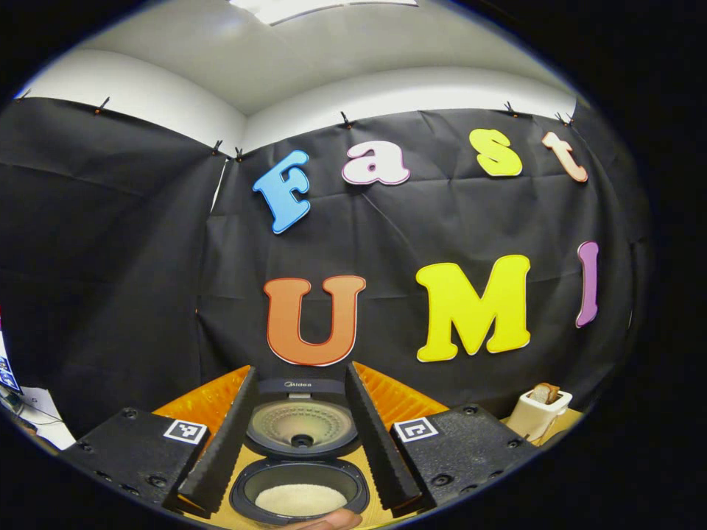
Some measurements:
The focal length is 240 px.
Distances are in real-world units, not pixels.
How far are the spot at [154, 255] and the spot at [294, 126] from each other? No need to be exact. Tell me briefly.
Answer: I get 1169 mm.
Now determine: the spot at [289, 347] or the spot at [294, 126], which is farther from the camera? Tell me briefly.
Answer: The spot at [294, 126] lies farther out.
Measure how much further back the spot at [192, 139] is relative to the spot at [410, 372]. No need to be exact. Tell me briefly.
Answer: 176 mm, approximately.
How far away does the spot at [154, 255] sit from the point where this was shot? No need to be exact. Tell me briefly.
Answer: Roughly 551 mm from the viewpoint.
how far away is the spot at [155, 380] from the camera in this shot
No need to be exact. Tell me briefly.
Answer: I'd say 444 mm.
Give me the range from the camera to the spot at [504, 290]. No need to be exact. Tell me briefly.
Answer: Looks like 505 mm.
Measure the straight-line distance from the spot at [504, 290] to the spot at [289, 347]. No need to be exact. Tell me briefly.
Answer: Looks like 599 mm.
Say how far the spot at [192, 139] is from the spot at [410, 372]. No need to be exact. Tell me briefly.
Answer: Around 1282 mm, point to point.
